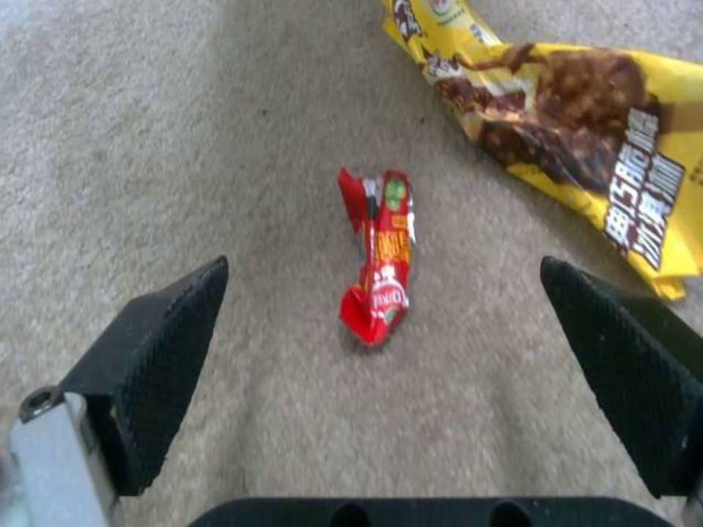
Please compare the yellow snack wrapper at [570, 124] and pixel [222, 118] and say which is nearer to the camera.
Answer:
yellow snack wrapper at [570, 124]
How much larger is the depth of the small red wrapper at [378, 255] than that of pixel [31, 434] (m)?
Answer:
0.115
What's the depth of pixel [570, 460] in this frame (m)?
Answer:
0.152
What depth does the camera see pixel [255, 155] at (m)?
Answer:
0.222
Distance of pixel [155, 369] from the lens (m)?
Answer:
0.079
How far is pixel [31, 434] to the yellow snack wrapper at [570, 124] (m)?
Answer:
0.221
Please tell me the depth of pixel [583, 314] as seen from the camera. Use m.
Answer:
0.099
Guess how far pixel [87, 446] is from the lens. Use m.
Answer:
0.064
